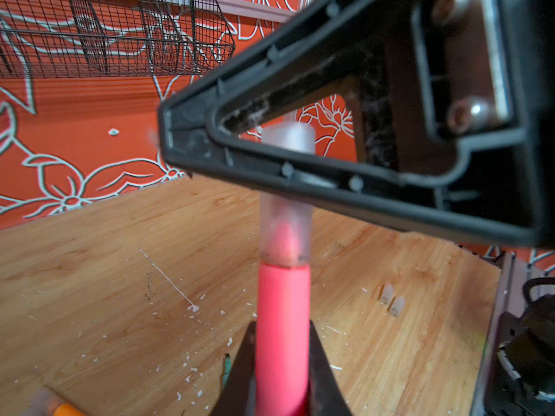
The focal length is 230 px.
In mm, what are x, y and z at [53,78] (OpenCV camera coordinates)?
(-416, -224, 422)

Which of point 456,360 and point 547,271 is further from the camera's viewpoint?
point 547,271

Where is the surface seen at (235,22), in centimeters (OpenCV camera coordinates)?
(-11.1, -45.4, 59.5)

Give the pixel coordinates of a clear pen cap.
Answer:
(284, 231)

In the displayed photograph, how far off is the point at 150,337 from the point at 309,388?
0.345 metres

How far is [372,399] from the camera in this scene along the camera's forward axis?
1.016 ft

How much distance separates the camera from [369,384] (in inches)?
12.64

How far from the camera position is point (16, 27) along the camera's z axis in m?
0.362

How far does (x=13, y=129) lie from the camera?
416mm

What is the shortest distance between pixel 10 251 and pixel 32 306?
142 millimetres

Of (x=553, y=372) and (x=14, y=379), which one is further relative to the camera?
(x=553, y=372)

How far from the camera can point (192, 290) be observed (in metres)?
0.395

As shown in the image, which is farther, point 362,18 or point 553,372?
point 553,372

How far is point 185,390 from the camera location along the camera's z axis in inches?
11.51

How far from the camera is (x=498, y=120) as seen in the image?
0.042 m

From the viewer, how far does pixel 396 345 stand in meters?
0.367

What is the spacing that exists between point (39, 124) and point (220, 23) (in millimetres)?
435

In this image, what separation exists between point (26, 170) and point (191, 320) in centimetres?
44.0
